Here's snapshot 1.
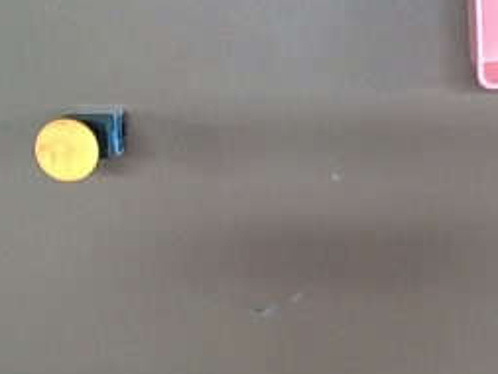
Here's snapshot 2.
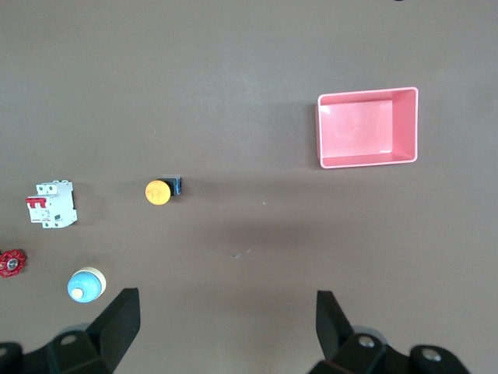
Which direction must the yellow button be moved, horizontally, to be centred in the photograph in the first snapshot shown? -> right
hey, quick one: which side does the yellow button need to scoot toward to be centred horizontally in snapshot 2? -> right
